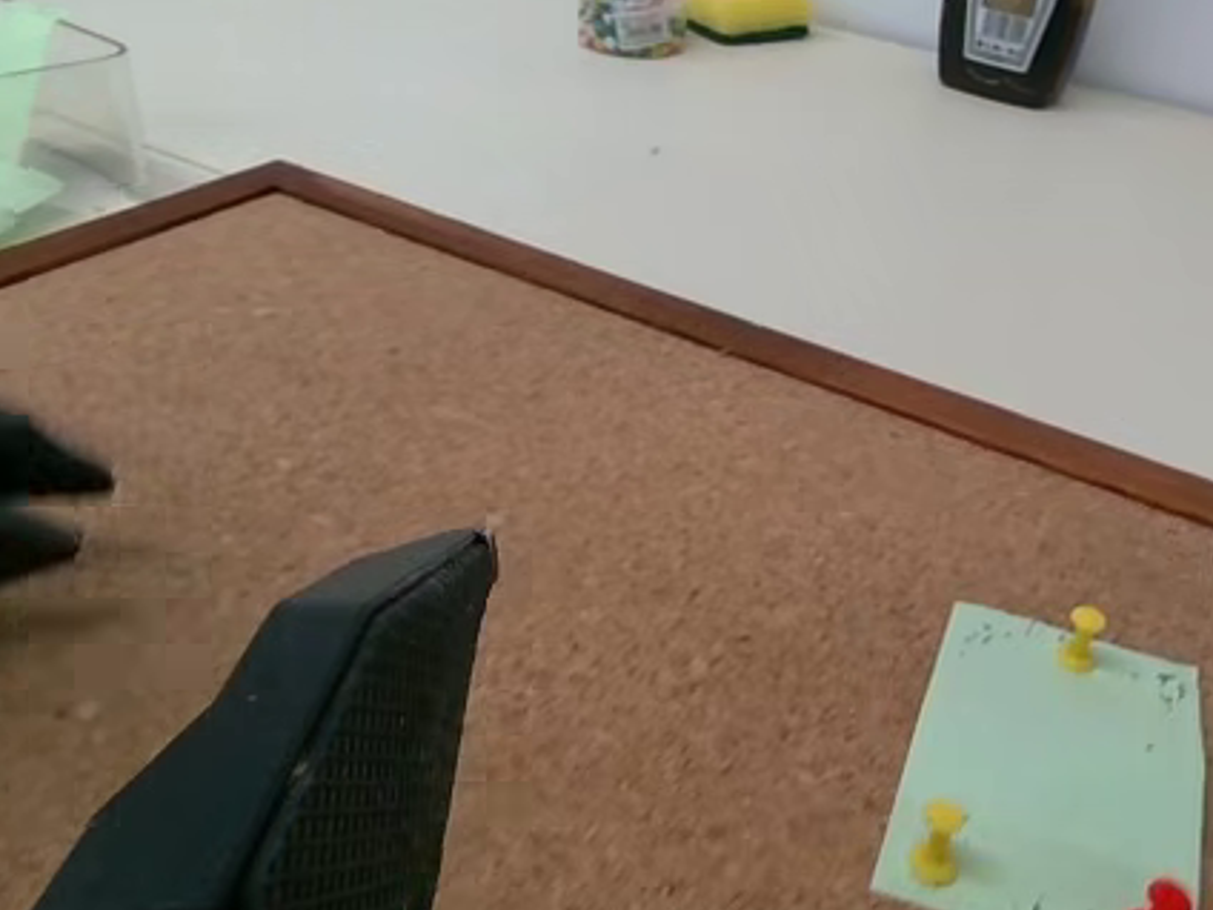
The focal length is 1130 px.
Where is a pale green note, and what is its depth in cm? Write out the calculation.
Position in the image: (1048, 776)
Edge pixels: (912, 733), (1203, 820)
Span in pixels = sqrt((1203 - 912)^2 + (820 - 733)^2) = 304 px
Real span: about 5.2 cm
Depth = focal length * real span / span in pixels = 1130 * 5.2 / 304 = 19.3 cm
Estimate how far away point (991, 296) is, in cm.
40.4
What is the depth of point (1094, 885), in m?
0.182
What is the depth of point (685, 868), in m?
0.178
